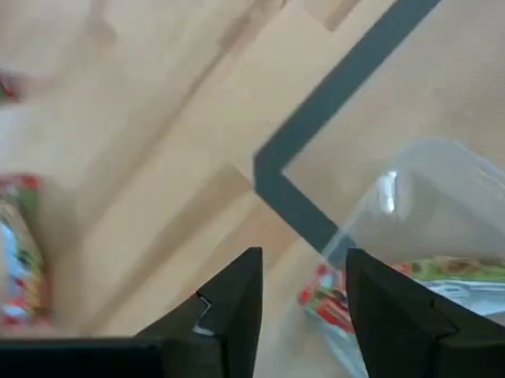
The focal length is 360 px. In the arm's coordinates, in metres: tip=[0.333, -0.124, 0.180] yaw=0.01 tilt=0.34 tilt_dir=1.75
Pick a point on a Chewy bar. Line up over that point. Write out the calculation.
Chewy bar: at (10, 190)
Where the gripper would land: (297, 222)
Offset right in the picture ≈ -0.237 m
Offset up in the picture ≈ 0.025 m
Picture right, in the arm's axes = (cos(yaw), sin(yaw)) = (cos(0.01), sin(0.01)) = (1.000, 0.010)
Picture up, in the arm's axes = (-sin(yaw), cos(yaw)) = (-0.010, 1.000)
Move = offset right · picture right + offset up · picture up = -0.237 · (1.000, 0.010) + 0.025 · (-0.010, 1.000) = (-0.237, 0.023) m
New position = tip + move = (0.333, -0.124) + (-0.237, 0.023) = (0.096, -0.101) m
Length of the move = √((-0.237)² + 0.023²) = 0.238 m
Lined up already (within 0.02 m)? 0.238 ≥ 0.02, so no
